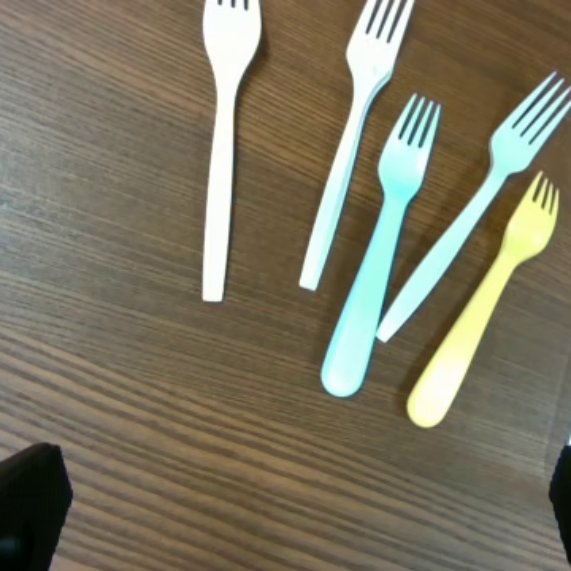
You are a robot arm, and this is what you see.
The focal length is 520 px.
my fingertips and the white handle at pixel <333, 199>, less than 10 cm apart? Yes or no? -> No.
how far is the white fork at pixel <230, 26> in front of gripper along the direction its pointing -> About 8.1 in.
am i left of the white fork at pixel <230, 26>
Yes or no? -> No.
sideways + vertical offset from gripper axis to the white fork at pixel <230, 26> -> 1.6 in left, 3.0 in up.
